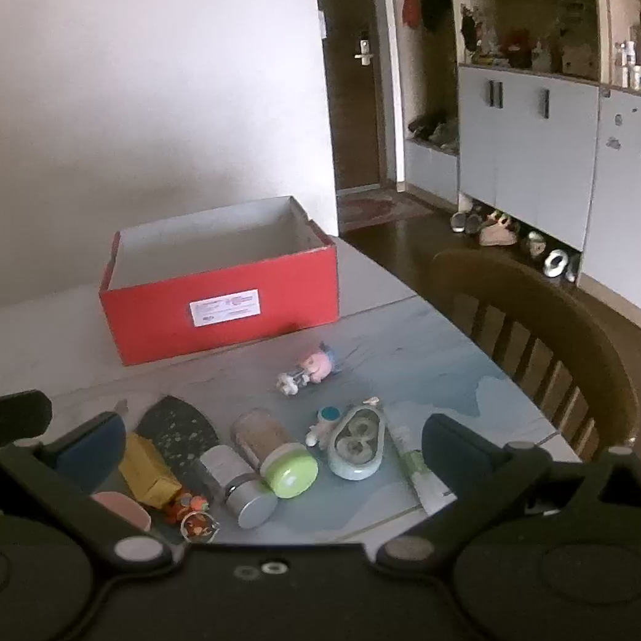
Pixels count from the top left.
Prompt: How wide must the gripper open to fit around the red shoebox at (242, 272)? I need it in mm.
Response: It measures about 273 mm.

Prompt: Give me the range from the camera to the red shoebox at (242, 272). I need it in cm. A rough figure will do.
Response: About 51 cm from the camera.

